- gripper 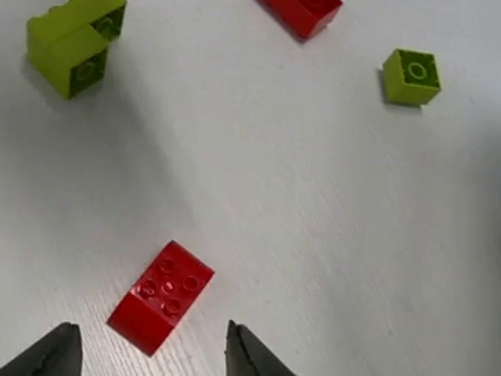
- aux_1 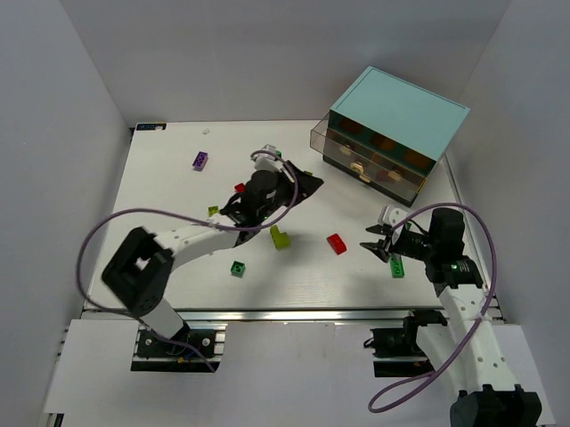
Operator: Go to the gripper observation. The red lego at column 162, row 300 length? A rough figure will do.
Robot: ~6 cm
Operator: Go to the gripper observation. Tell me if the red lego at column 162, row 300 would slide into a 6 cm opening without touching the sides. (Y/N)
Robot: Y
